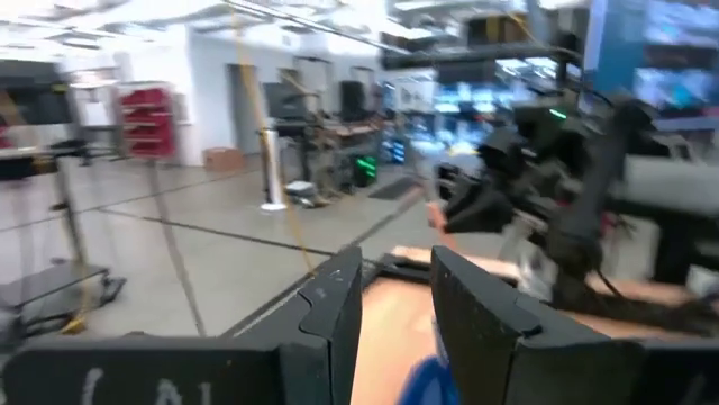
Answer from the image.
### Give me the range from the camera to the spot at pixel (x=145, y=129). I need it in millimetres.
6371 mm

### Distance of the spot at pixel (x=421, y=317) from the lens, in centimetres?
63.5 cm

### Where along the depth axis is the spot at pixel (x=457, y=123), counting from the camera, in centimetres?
616.6 cm

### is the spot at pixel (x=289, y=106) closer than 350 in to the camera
yep

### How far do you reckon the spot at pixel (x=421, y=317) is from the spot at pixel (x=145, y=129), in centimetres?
712.4 cm

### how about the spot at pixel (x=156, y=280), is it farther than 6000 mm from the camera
nope

